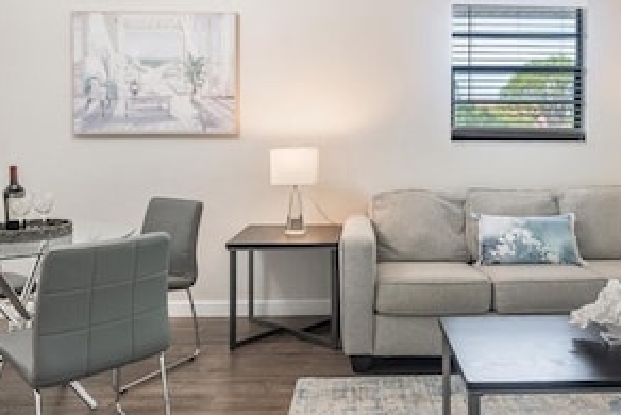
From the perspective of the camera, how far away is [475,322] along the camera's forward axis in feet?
7.50

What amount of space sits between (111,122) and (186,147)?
0.50m

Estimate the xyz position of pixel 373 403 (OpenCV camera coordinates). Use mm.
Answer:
(297, 861, 2650)

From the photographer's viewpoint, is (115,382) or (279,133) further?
(279,133)

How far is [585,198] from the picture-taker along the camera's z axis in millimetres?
3422

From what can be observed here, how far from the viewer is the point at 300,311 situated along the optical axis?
391cm

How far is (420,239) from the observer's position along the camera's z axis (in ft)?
11.1

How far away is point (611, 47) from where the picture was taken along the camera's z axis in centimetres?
359

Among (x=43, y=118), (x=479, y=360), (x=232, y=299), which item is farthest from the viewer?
(x=43, y=118)

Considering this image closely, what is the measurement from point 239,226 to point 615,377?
2.68 meters

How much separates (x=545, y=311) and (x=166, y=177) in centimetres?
249

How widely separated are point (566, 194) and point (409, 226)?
103 cm

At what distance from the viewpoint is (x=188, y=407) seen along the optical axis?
2.72m

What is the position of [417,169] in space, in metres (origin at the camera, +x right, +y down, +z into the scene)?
(0.73, -0.26, 3.80)

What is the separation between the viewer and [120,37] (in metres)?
3.85

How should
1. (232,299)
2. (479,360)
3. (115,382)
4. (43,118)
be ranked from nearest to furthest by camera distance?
(479,360) < (115,382) < (232,299) < (43,118)

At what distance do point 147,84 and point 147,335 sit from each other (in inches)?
84.3

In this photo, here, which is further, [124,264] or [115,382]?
[115,382]

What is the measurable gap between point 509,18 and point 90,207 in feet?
9.95

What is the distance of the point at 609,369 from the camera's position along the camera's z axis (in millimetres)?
1738

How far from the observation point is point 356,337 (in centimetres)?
296

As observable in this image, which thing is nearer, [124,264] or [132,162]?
[124,264]

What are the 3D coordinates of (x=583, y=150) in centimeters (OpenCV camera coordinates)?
(184, -39, 368)
